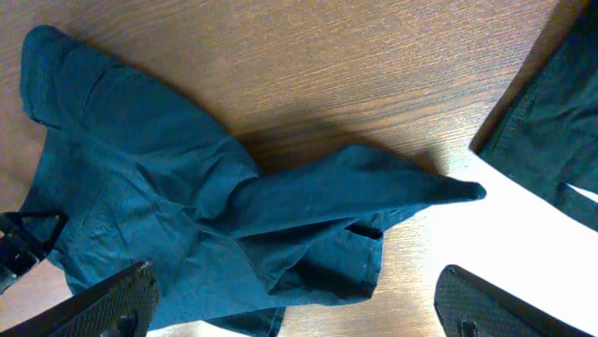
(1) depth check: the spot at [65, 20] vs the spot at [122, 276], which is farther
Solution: The spot at [65, 20]
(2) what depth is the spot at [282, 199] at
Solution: 27.3cm
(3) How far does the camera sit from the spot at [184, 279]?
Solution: 35.8cm
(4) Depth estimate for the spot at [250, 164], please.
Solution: 29.8cm
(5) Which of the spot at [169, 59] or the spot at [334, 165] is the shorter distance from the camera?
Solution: The spot at [334, 165]
